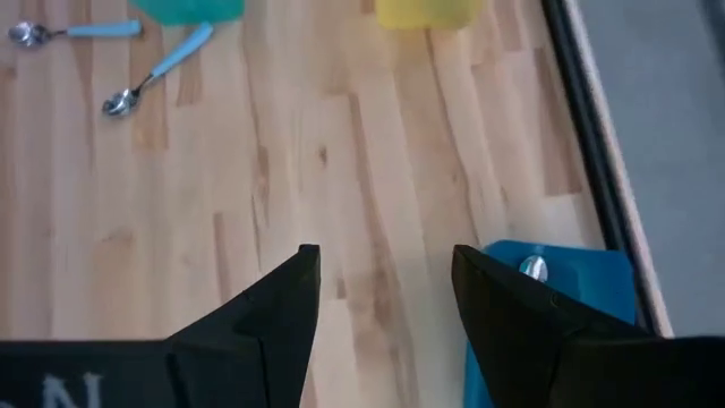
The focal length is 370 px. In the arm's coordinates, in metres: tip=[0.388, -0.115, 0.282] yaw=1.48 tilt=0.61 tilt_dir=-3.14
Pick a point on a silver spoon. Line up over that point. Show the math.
Silver spoon: at (121, 102)
Where the gripper would land: (388, 285)
Error right in the picture ≈ -0.297 m
Error up in the picture ≈ 0.200 m
Picture right, in the arm's axes = (cos(yaw), sin(yaw)) = (cos(1.48), sin(1.48)) = (0.091, 0.996)
Picture up, in the arm's axes = (-sin(yaw), cos(yaw)) = (-0.996, 0.091)
Move = error right × picture right + error up × picture up = -0.297 × (0.091, 0.996) + 0.200 × (-0.996, 0.091) = (-0.226, -0.278) m
Target = tip + move = (0.388, -0.115) + (-0.226, -0.278) = (0.162, -0.393) m
Distance to move = √((-0.226)² + (-0.278)²) = 0.358 m
Lined up before moving (within 0.02 m)? 0.358 ≥ 0.02, so no
